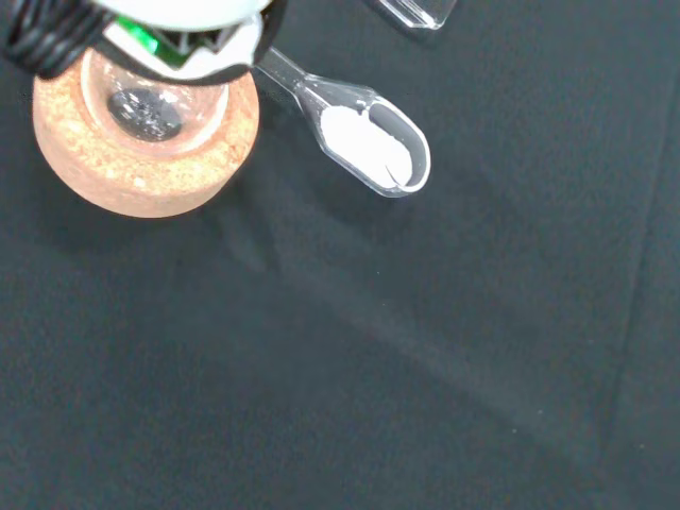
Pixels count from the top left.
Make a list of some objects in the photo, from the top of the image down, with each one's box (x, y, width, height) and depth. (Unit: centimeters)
1. clear plastic scoop: [258, 48, 172, 150]; 29.1 cm
2. cork ring stand: [33, 50, 226, 168]; 22.4 cm

